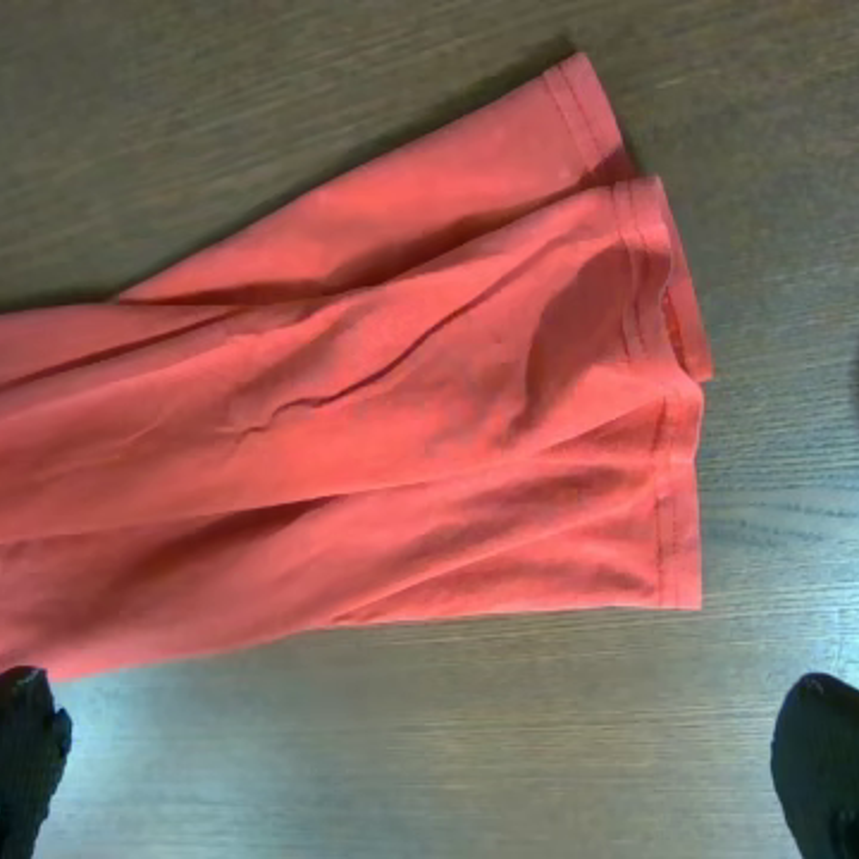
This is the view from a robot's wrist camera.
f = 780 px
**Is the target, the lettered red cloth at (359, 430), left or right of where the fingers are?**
left

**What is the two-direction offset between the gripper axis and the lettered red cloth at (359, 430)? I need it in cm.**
left: 2.3 centimetres / down: 4.9 centimetres

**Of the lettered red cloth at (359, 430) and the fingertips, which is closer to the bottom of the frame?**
the fingertips

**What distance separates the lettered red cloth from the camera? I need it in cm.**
~28.7 centimetres

